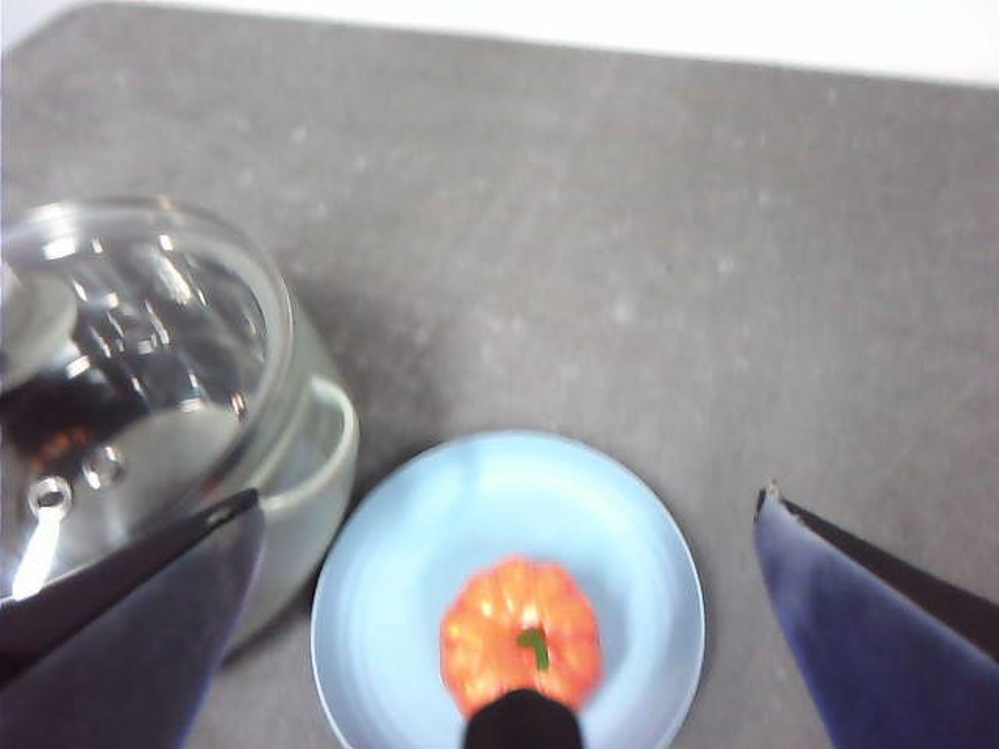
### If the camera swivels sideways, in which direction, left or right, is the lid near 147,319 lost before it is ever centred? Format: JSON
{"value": "right"}

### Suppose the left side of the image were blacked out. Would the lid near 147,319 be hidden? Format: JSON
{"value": "yes"}

